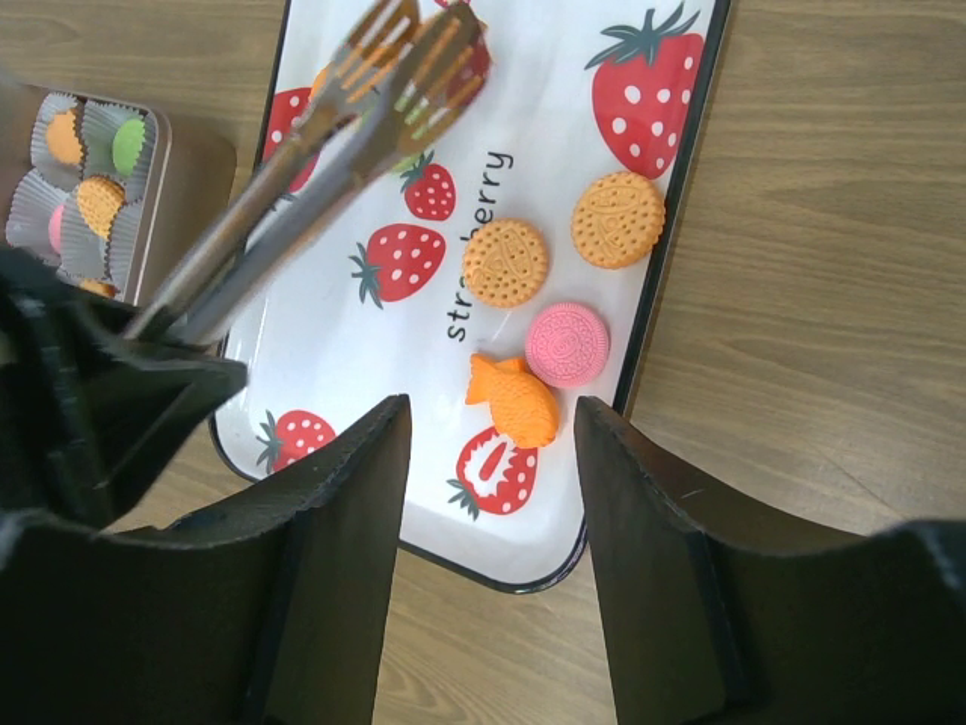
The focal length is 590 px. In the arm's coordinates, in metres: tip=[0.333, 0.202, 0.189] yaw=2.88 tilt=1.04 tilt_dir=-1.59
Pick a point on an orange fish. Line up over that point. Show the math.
Orange fish: pixel (524, 411)
Spot straight below the gripper: (615, 429)
Error right in the picture ≈ -0.042 m
Error up in the picture ≈ 0.009 m
Picture right, in the arm's axes = (cos(yaw), sin(yaw)) = (cos(2.88), sin(2.88)) = (-0.966, 0.259)
Picture up, in the arm's axes = (-sin(yaw), cos(yaw)) = (-0.259, -0.966)
Move = error right * picture right + error up * picture up = -0.042 * (-0.966, 0.259) + 0.009 * (-0.259, -0.966) = (0.038, -0.020) m
New position = tip + move = (0.333, 0.202) + (0.038, -0.020) = (0.371, 0.182) m
Length of the move = sqrt(0.038^2 + (-0.020)^2) = 0.043 m
Lined up before the move (within 0.02 m)? 0.043 >= 0.02, so no
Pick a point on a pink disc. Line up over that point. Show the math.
Pink disc: pixel (568, 343)
Spot straight below the gripper: (615, 429)
Error right in the picture ≈ -0.020 m
Error up in the picture ≈ 0.044 m
Picture right, in the arm's axes = (cos(yaw), sin(yaw)) = (cos(2.88), sin(2.88)) = (-0.966, 0.259)
Picture up, in the arm's axes = (-sin(yaw), cos(yaw)) = (-0.259, -0.966)
Move = error right * picture right + error up * picture up = -0.020 * (-0.966, 0.259) + 0.044 * (-0.259, -0.966) = (0.008, -0.048) m
New position = tip + move = (0.333, 0.202) + (0.008, -0.048) = (0.341, 0.154) m
Length of the move = sqrt(0.008^2 + (-0.048)^2) = 0.049 m
Lined up before the move (within 0.02 m)? 0.049 >= 0.02, so no
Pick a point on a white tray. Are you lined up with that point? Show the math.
White tray: pixel (326, 354)
Spot straight below the gripper: (615, 429)
Error right in the picture ≈ -0.177 m
Error up in the picture ≈ 0.048 m
Picture right, in the arm's axes = (cos(yaw), sin(yaw)) = (cos(2.88), sin(2.88)) = (-0.966, 0.259)
Picture up, in the arm's axes = (-sin(yaw), cos(yaw)) = (-0.259, -0.966)
Move = error right * picture right + error up * picture up = -0.177 * (-0.966, 0.259) + 0.048 * (-0.259, -0.966) = (0.159, -0.092) m
New position = tip + move = (0.333, 0.202) + (0.159, -0.092) = (0.492, 0.110) m
Length of the move = sqrt(0.159^2 + (-0.092)^2) = 0.184 m
Lined up (within 0.02 m)? 0.184 >= 0.02, so no
